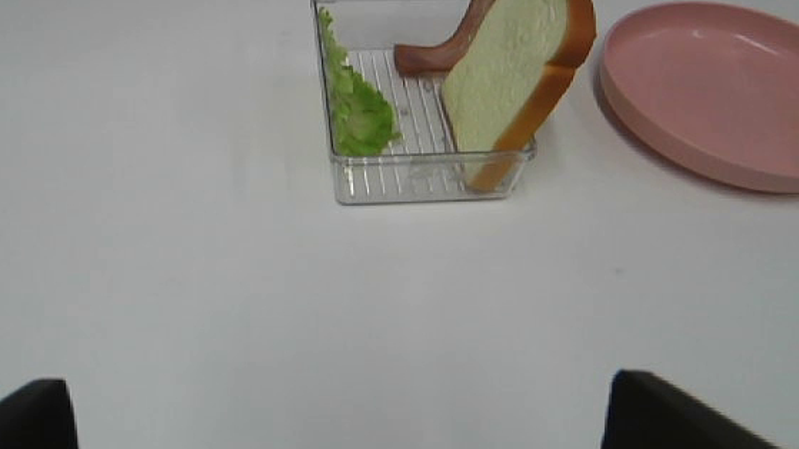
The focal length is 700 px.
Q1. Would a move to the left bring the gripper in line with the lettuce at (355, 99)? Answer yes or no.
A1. No

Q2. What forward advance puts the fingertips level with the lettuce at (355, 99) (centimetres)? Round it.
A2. Roughly 43 centimetres ahead of the tips.

